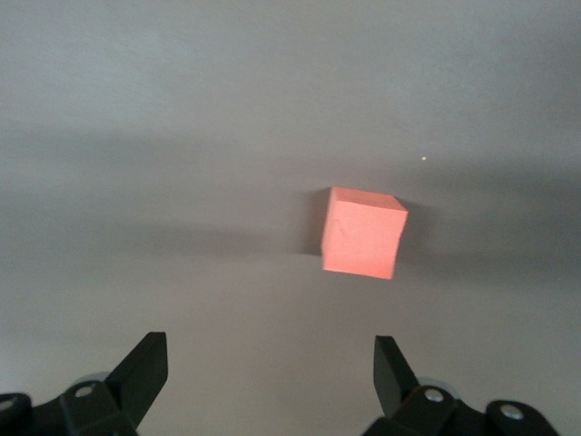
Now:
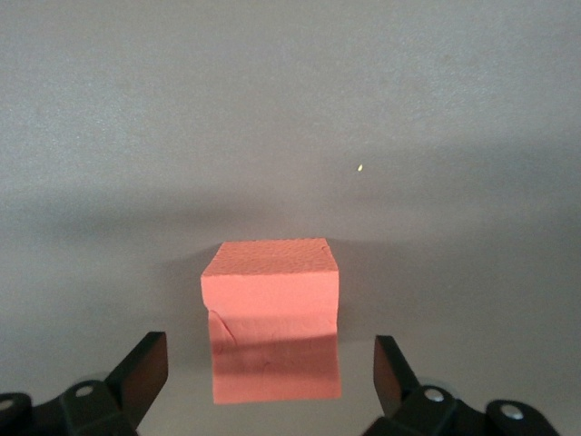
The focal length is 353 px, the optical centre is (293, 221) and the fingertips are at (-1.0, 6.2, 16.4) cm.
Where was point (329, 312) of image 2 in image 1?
[397, 231]
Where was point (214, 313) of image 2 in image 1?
[338, 220]
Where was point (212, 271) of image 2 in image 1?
[340, 198]
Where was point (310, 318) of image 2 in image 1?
[386, 232]
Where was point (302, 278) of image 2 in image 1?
[388, 211]
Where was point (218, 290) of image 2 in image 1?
[343, 208]
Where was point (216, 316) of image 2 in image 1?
[338, 222]
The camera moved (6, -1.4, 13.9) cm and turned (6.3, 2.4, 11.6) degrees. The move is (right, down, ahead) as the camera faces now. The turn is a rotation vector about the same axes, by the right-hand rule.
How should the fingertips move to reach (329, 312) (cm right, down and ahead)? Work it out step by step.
In image 1: (397, 231)
Lens distortion: small
Corrected for the turn = (397, 231) rotated by (-6.3, -2.4, -11.6) degrees = (386, 250)
Shift in y = 250 - 312 = -62 px
Pixels from centre = 250 - 221 = 29 px
Depth = (focal length · move down - pixels from centre · move ahead) / shift = (353 · (-1.4) - 29 · 13.9) / (-62) = (-494.2 - 403.1) / (-62) = -897.3 / (-62) = 14.5 cm
Right of the camera = (x - centre x) · depth / focal length = (329 - 293) · 14.5 / 353 = 1.5 cm
Down from the camera = (y - centre y) · depth / focal length = (312 - 221) · 14.5 / 353 = 3.7 cm
From the fingertips = (right, down, depth) - fingertips = (1.5, 3.7, 14.5) - (-1.0, 6.2, 16.4) = (2.5, -2.5, -1.9) cm
Between the fingers? no
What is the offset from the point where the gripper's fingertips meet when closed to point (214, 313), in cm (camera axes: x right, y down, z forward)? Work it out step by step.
In image 1: (338, 220)
Lens distortion: small
Corrected for the turn = (338, 220) rotated by (-6.3, -2.4, -11.6) degrees = (326, 251)
Shift in x = 326 - 214 = 112 px
Pixels from centre = 326 - 293 = 33 px
Depth = (focal length · move right - pixels from centre · move ahead) / shift = (353 · 6 - 33 · 13.9) / 112 = (2118 - 458.7) / 112 = 1659.3 / 112 = 14.8 cm
Right of the camera = (x - centre x) · depth / focal length = (214 - 293) · 14.8 / 353 = -3.3 cm
Down from the camera = (y - centre y) · depth / focal length = (313 - 221) · 14.8 / 353 = 3.9 cm
From the fingertips = (right, down, depth) - fingertips = (-3.3, 3.9, 14.8) - (-1.0, 6.2, 16.4) = (-2.3, -2.3, -1.6) cm
Between the fingers? no
